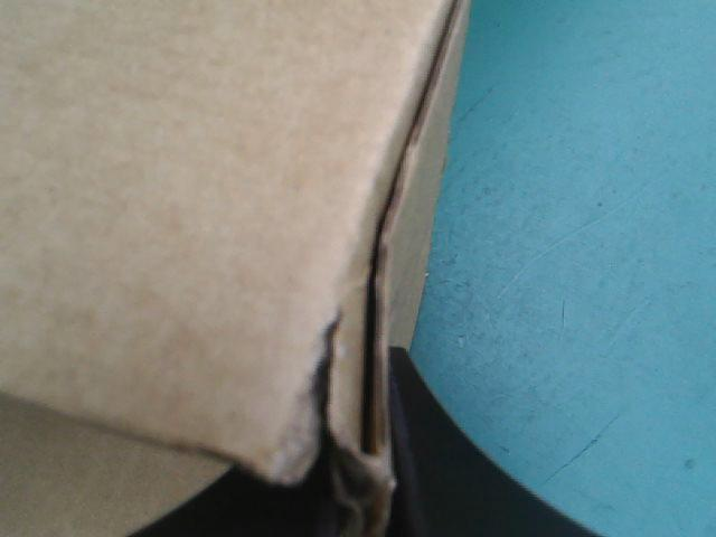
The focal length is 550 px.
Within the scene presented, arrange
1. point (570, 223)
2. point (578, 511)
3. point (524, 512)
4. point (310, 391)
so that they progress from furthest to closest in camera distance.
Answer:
point (570, 223) → point (578, 511) → point (310, 391) → point (524, 512)

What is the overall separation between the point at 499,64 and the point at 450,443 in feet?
0.82

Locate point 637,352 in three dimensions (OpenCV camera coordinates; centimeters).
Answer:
(12.2, 4.8, 24.3)

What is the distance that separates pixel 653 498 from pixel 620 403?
0.125 ft

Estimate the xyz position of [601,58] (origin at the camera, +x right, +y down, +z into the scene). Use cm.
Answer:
(12.5, -9.4, 28.4)

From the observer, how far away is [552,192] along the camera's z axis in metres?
0.27

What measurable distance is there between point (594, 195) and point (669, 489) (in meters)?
0.13

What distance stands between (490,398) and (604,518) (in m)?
0.06

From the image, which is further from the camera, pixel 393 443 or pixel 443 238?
pixel 443 238

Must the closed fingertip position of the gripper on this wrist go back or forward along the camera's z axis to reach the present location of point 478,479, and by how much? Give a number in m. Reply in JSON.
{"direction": "back", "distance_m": 0.050}

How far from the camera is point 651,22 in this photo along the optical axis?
0.29 metres

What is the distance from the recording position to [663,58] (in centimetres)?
28.0

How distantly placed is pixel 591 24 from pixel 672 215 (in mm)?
109

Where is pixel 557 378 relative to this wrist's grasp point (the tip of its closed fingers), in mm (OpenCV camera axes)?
(87, 27, 121)

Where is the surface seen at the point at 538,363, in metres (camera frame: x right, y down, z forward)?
(0.081, 0.053, 0.246)

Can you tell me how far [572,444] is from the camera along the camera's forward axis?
0.23 meters

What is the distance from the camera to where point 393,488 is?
0.08 metres

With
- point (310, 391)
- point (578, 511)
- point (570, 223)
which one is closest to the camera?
point (310, 391)

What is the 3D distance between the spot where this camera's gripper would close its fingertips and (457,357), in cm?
13.7

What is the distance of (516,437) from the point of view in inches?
9.38

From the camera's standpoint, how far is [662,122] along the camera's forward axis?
271 millimetres

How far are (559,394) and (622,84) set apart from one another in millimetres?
156

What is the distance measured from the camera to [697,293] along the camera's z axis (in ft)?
0.81

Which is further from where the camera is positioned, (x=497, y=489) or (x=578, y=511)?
(x=578, y=511)

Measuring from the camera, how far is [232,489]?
0.07 metres

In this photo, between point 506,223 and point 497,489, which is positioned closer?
point 497,489

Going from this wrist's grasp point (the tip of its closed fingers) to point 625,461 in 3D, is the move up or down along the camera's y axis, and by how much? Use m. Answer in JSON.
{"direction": "down", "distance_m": 0.059}
